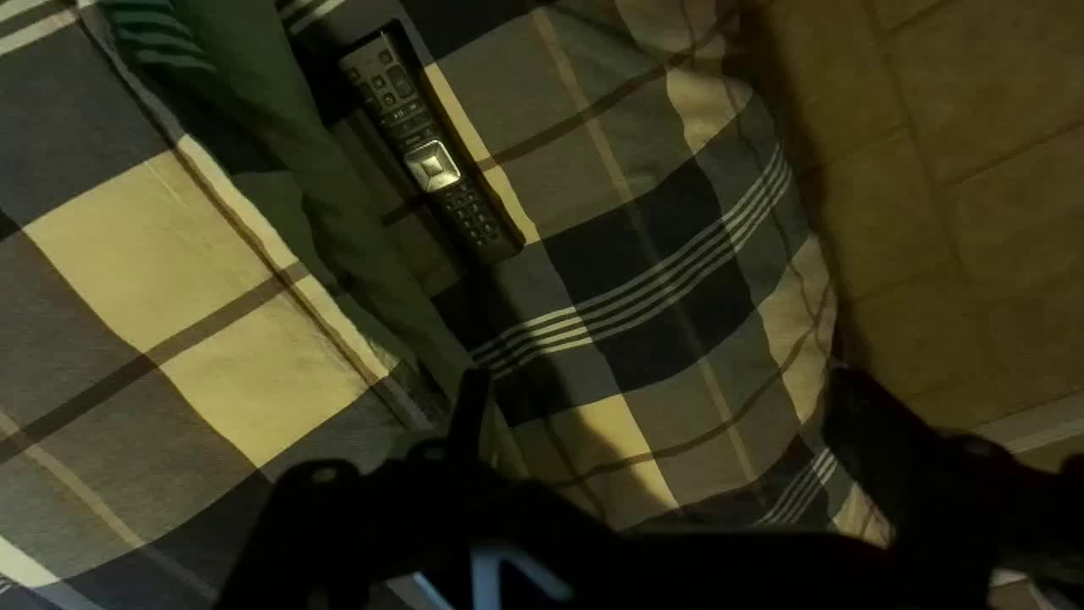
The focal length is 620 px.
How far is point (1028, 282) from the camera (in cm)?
127.9
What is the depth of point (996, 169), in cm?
116.2
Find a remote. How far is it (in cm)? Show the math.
Position in the image: (400, 108)
Endpoints: (362, 40), (495, 262)
Apparent size = sqrt((495 - 362)^2 + (262 - 40)^2) = 259 px
Physical size: about 19.2 cm
Distance from the camera = focal length * physical size / apparent size = 620 * 19.2 / 259 = 46.0 cm
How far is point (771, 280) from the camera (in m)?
0.584
